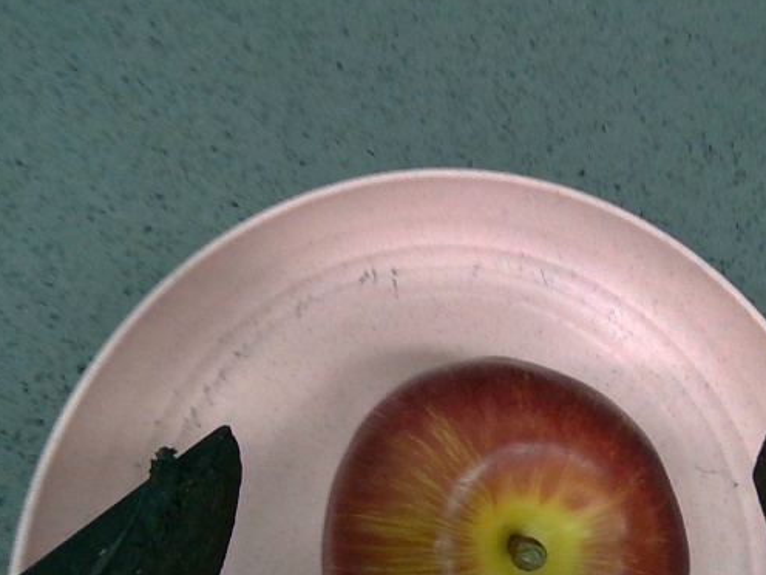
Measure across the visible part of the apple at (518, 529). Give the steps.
True size ≈ 7.0 cm
Endpoints: (325, 529), (683, 529)
Apparent size = 683 - 325 = 358 px
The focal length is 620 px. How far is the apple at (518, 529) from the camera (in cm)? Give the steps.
Distance = focal length * true size / apparent size = 620 * 7.0 / 358 = 12.1 cm
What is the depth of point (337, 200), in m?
0.183
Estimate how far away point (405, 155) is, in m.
0.227
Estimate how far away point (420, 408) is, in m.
0.121
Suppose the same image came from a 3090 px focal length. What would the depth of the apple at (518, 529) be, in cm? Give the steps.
Distance = focal length * true size / apparent size = 3090 * 7.0 / 358 = 60.4 cm
